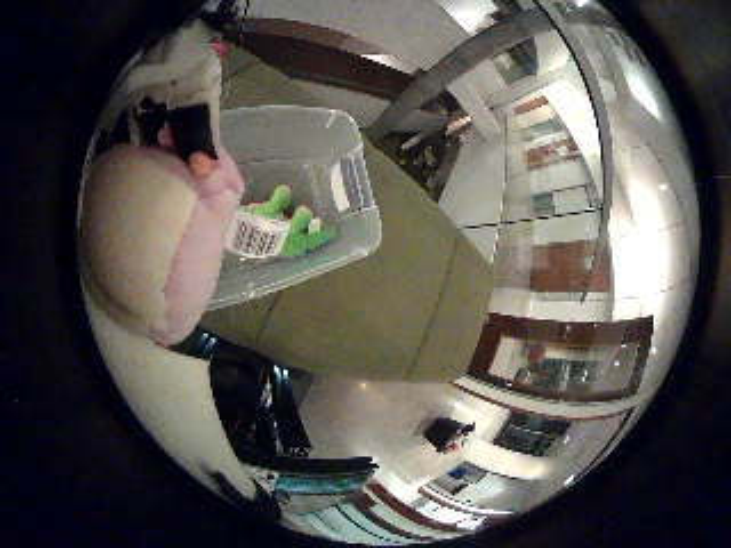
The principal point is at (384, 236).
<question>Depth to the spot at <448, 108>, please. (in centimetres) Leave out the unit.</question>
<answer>500.5</answer>
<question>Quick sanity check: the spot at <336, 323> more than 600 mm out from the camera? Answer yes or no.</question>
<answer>No.</answer>
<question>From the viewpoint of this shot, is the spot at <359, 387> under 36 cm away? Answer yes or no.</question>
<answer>No.</answer>
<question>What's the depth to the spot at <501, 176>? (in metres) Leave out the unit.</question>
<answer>3.007</answer>
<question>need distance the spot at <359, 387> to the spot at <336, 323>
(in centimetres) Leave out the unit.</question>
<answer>87.2</answer>
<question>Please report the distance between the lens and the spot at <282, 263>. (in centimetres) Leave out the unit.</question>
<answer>33.9</answer>
